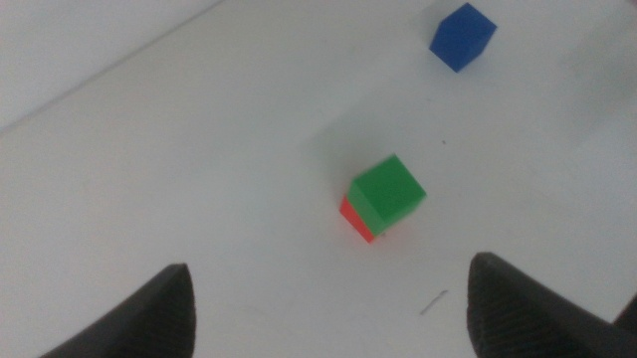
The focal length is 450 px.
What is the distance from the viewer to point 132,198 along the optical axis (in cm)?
50.5

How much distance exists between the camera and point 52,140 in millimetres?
533

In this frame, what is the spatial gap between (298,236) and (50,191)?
0.925 feet

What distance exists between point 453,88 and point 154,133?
14.83 inches

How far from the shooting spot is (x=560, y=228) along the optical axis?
50.4 centimetres

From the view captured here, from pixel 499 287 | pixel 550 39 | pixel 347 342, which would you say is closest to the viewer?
pixel 499 287

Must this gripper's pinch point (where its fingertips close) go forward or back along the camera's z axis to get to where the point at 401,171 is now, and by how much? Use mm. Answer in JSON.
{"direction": "forward", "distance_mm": 289}

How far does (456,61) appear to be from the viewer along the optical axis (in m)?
0.573

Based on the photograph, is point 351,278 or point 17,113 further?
point 17,113

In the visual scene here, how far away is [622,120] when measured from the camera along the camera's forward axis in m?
0.567

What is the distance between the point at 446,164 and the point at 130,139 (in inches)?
14.76

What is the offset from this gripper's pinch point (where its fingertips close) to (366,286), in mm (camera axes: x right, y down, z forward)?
(41, 81, 350)

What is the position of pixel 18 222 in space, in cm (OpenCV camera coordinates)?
(-33.0, 4.4, 48.9)

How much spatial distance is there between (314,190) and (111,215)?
0.732 ft

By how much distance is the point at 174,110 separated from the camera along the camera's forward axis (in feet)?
1.823

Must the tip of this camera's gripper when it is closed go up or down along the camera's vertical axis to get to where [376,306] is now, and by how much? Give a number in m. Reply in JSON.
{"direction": "down", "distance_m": 0.100}

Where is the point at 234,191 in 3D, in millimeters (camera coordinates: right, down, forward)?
(-101, 12, 512)

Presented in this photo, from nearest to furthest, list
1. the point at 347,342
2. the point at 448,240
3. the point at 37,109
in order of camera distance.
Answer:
the point at 347,342 < the point at 448,240 < the point at 37,109

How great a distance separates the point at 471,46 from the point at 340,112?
17.5 cm

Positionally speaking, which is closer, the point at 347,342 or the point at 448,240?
the point at 347,342

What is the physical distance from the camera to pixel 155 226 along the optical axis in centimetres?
49.1

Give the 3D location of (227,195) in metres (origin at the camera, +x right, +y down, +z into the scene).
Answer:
(-0.109, 0.016, 0.509)

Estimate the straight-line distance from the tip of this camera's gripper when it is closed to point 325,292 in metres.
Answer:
0.356

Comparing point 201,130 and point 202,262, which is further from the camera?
point 201,130

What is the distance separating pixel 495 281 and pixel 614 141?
0.557 metres

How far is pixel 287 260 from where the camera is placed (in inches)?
18.82

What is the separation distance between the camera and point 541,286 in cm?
9.6
